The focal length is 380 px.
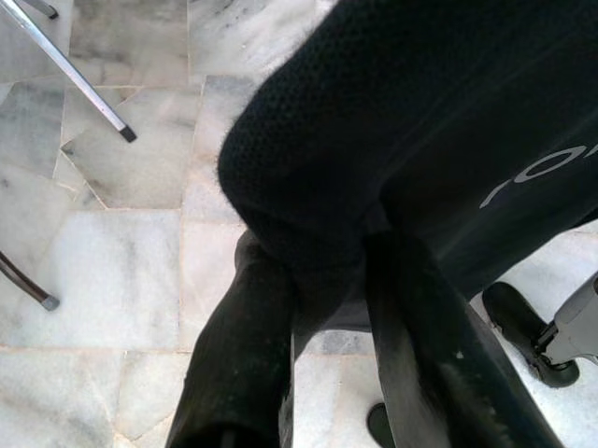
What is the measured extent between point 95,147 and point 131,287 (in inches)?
13.63

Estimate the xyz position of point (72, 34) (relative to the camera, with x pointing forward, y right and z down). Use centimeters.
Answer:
(96.9, -59.0, -49.0)

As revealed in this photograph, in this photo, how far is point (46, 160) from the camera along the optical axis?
0.87m

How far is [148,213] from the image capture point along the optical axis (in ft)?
2.66

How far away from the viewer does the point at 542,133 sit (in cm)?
9.6

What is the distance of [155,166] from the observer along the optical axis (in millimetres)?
840

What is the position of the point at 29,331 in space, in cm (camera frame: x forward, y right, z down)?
(76.5, -55.2, 21.8)

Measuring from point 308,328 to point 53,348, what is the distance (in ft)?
2.82

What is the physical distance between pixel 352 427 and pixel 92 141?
32.26 inches

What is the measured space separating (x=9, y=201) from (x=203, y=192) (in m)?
0.45

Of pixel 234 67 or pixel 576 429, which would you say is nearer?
pixel 576 429

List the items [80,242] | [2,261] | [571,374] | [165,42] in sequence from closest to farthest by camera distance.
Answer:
[571,374] → [2,261] → [80,242] → [165,42]

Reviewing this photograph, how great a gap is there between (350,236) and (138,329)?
775 mm

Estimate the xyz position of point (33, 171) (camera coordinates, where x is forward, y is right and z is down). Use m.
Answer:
(0.869, -0.618, -0.123)

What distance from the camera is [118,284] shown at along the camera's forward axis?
775 mm

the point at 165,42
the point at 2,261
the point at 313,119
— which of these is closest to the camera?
the point at 313,119

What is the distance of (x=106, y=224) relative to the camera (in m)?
0.81

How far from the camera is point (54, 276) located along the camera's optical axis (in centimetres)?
79.3

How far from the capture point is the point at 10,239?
2.715ft

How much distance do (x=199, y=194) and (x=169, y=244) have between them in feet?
0.40

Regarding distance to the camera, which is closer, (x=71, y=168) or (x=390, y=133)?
(x=390, y=133)

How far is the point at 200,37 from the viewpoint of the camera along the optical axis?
92.7 centimetres
